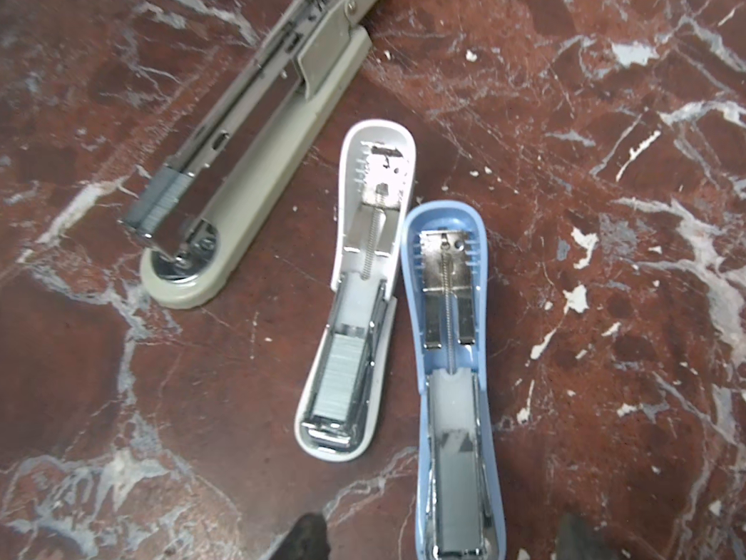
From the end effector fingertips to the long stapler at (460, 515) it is 57mm.
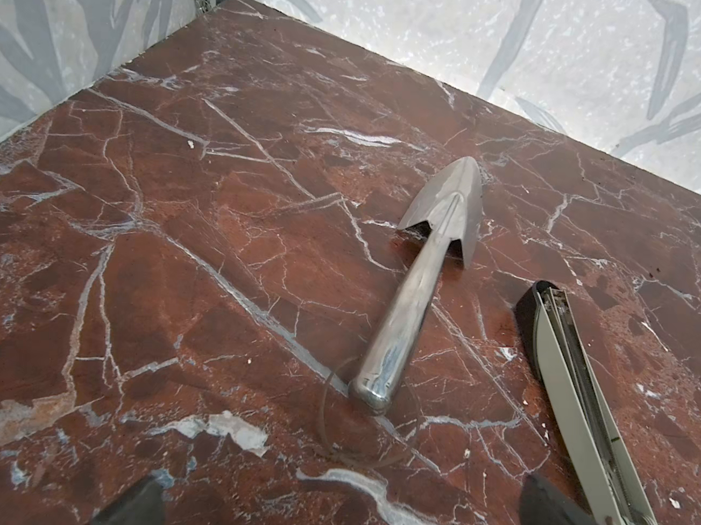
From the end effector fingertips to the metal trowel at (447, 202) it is 240mm.
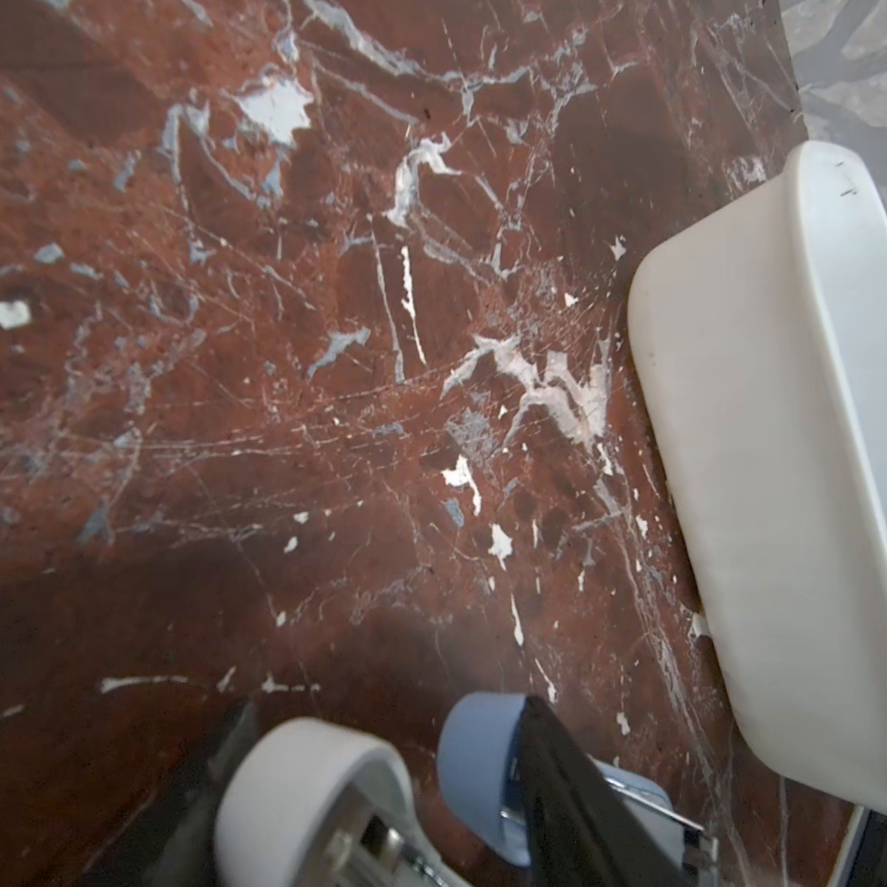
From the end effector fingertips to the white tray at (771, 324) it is 161mm.
